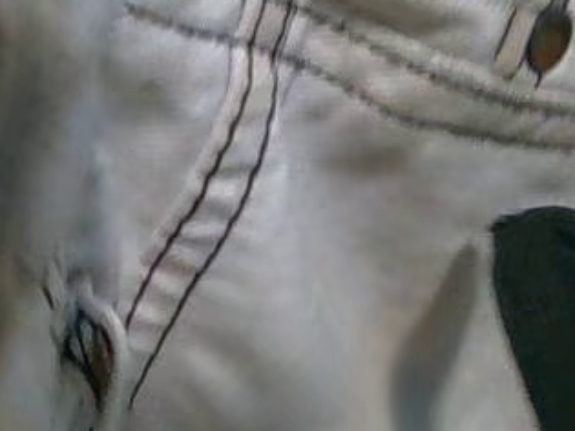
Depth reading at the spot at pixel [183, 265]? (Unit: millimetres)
101 millimeters

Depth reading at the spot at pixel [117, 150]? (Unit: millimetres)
92 millimeters

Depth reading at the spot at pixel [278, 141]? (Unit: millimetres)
102 millimeters

